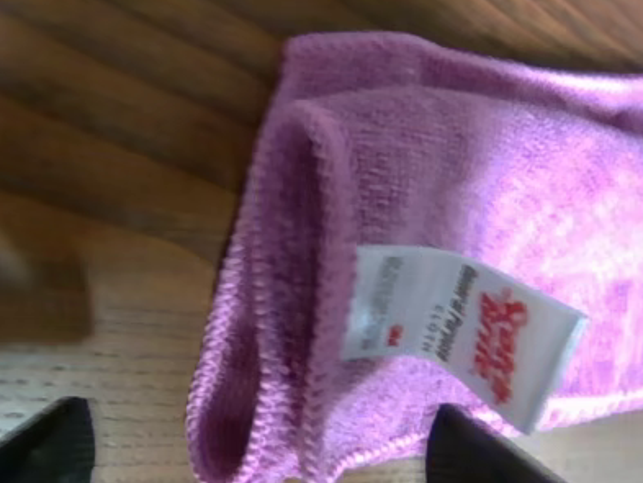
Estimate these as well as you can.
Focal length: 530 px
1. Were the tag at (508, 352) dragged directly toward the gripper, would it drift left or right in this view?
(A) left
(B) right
A
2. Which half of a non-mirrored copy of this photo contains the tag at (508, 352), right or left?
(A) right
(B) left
A
